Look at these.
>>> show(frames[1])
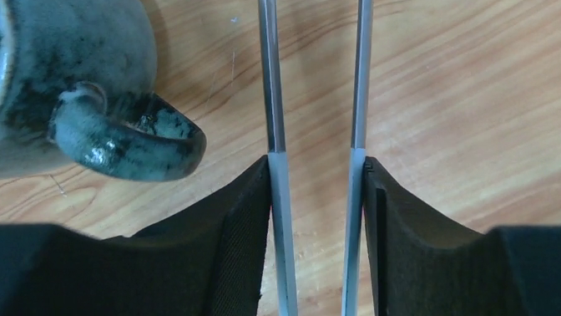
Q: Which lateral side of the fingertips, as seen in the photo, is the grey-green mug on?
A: left
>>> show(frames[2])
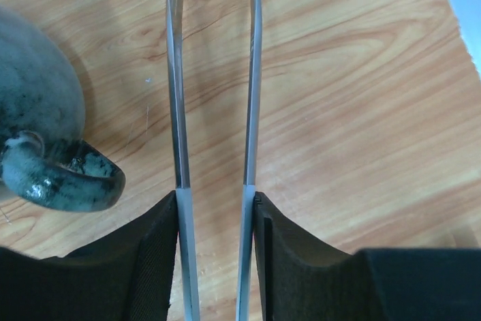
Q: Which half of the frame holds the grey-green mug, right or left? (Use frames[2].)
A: left
